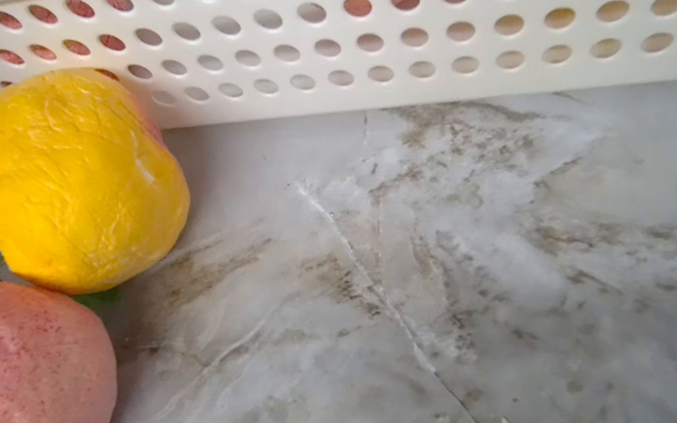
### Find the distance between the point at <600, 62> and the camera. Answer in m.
0.182 meters

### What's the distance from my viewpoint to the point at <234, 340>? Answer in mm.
199 millimeters

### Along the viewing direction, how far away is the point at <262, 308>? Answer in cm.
20.1 centimeters

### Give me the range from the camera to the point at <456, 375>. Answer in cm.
17.0 centimeters

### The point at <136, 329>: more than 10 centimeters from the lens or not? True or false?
True

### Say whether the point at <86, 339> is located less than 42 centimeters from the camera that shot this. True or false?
True

